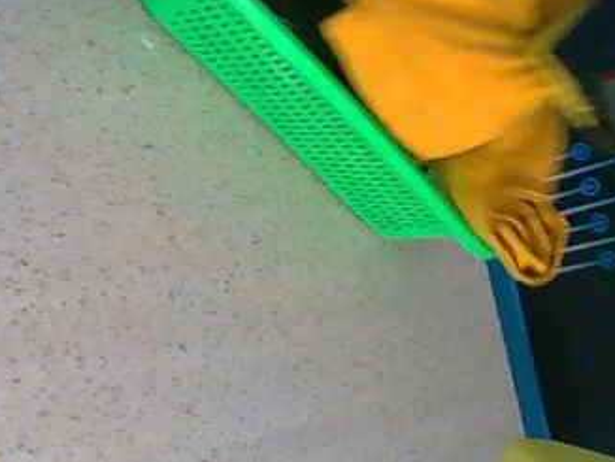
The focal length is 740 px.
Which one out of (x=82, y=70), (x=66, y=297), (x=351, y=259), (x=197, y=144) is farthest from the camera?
(x=351, y=259)

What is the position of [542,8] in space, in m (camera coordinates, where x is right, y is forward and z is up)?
(0.133, 0.429, 0.127)

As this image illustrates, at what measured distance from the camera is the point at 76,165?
0.417 metres

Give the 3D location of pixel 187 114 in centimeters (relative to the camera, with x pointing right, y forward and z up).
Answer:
(-8.2, 49.3, 8.0)

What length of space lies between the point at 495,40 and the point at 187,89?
202 mm

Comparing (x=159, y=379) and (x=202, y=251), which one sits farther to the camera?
(x=202, y=251)

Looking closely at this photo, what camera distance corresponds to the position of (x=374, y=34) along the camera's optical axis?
445mm

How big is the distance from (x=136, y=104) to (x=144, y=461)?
0.217m

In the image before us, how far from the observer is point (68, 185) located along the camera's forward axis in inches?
16.15

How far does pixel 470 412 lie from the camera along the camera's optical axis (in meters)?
0.655

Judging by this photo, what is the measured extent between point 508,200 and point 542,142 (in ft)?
0.145

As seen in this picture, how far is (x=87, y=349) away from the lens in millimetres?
394

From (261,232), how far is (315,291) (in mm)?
64

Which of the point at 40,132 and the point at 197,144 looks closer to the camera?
the point at 40,132

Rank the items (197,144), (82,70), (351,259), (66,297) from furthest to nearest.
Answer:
(351,259) → (197,144) → (82,70) → (66,297)

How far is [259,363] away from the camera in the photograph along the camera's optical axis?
19.16 inches

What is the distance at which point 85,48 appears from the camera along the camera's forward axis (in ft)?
1.449

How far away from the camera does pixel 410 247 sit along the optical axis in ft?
2.135

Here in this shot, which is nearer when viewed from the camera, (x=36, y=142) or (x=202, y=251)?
(x=36, y=142)

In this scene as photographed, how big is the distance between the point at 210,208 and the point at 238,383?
0.116 meters

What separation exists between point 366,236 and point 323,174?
0.239 ft

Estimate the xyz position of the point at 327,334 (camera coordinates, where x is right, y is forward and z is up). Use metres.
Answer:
(0.013, 0.543, -0.075)

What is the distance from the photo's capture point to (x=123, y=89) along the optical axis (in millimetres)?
457
